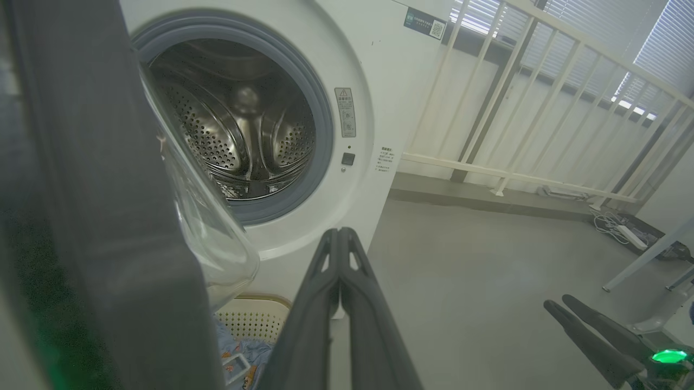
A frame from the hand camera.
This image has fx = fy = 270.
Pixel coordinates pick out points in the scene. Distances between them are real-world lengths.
Between pixel [433, 251] and pixel [413, 228], the distance is 0.19 meters.
Out of pixel [424, 268] and pixel [182, 43], closest to the camera is pixel [182, 43].
Taking depth into account, pixel [390, 236] and pixel [471, 353] are 0.60 meters apart.
In camera coordinates, pixel [390, 236] has a depth of 1.31 meters.
Between pixel [471, 353] and pixel [413, 228], the greater distance from the camera belongs to pixel [413, 228].
